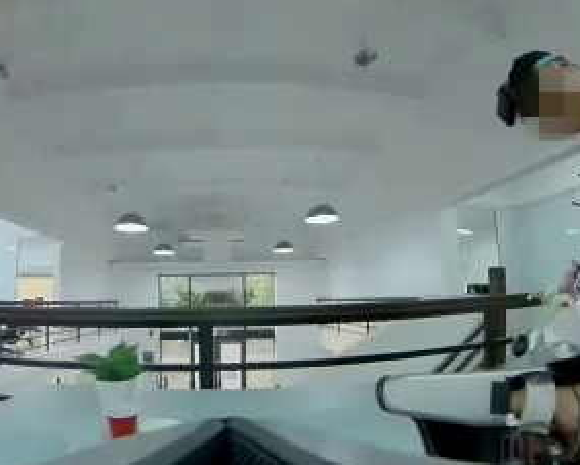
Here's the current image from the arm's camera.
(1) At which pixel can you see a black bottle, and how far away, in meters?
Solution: can't see any black bottle
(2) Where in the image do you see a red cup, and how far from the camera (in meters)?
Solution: (x=121, y=425), 0.46 m
